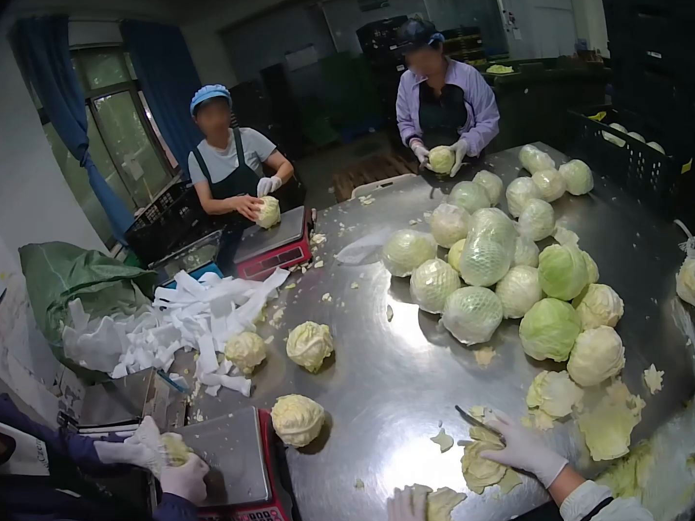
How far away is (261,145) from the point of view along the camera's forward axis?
1438mm

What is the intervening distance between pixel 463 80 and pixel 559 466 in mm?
1486

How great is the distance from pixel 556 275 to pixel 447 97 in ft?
3.534

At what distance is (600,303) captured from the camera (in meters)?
0.461

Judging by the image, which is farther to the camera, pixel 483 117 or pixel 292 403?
pixel 483 117

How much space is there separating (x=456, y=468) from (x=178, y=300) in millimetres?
1139

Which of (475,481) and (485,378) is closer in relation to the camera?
(475,481)

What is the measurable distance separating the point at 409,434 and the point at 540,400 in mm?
286

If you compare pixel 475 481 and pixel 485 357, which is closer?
pixel 475 481

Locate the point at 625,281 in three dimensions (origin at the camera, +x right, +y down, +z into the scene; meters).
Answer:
(0.786, 0.067, 0.581)

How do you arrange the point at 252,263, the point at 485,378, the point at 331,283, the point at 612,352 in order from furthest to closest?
1. the point at 252,263
2. the point at 331,283
3. the point at 485,378
4. the point at 612,352

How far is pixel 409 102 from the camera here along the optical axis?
4.325 feet

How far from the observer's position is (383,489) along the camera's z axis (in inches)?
19.05

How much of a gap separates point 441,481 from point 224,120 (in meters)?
1.580

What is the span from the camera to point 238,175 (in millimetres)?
1401

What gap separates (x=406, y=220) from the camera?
44.07 inches

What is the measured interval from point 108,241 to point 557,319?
388.3 centimetres

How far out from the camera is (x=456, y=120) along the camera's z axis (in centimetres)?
124.3

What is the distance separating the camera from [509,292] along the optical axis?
1.967 ft

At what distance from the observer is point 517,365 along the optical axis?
56.0 cm

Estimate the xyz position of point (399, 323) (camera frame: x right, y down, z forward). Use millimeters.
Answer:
(135, 167, 775)

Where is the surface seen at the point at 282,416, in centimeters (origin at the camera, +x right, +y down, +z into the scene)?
(-14.7, 32.7, 56.2)

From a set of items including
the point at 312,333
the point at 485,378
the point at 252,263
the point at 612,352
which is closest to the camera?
the point at 612,352
